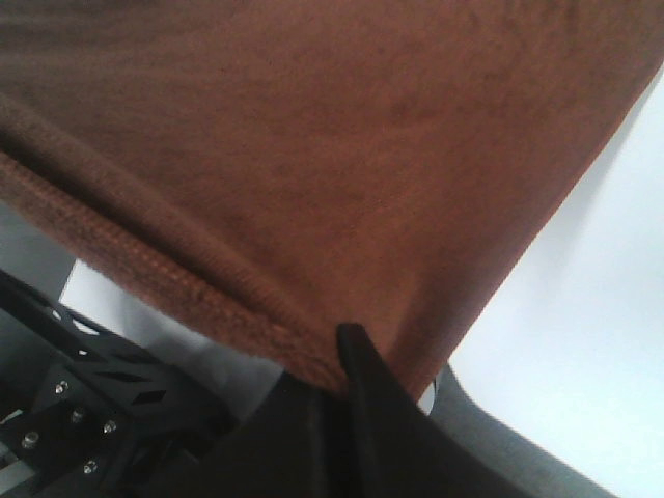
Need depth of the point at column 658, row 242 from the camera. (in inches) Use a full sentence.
The point at column 658, row 242 lies at roughly 11.9 in from the camera.
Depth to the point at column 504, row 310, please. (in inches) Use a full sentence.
The range from the camera to the point at column 504, row 310 is 13.0 in.
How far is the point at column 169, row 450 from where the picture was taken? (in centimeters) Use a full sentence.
The distance from the camera to the point at column 169, row 450 is 45.9 cm.
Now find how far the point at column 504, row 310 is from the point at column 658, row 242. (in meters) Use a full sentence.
From the point at column 658, row 242 to the point at column 504, row 310 it is 0.095 m.
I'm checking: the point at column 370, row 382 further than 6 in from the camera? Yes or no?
No
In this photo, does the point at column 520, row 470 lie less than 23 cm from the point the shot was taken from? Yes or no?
No
